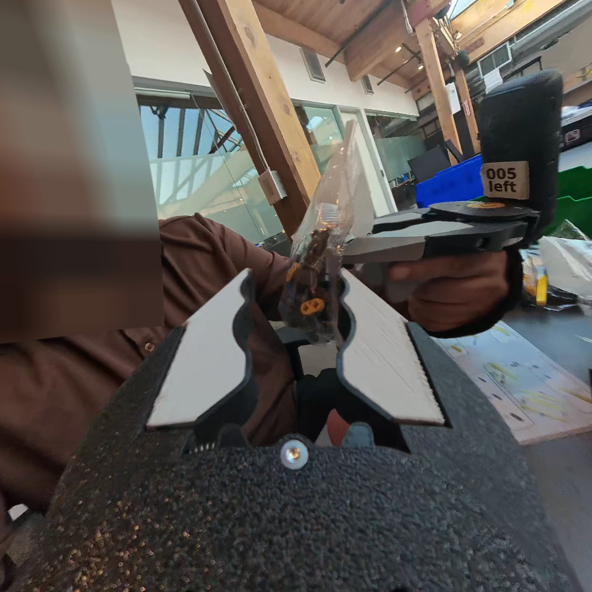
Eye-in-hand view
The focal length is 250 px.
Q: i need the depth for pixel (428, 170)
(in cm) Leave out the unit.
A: 301.4
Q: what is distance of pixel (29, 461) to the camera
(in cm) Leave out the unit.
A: 25.8
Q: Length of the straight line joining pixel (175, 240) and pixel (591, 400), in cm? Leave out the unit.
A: 51.5
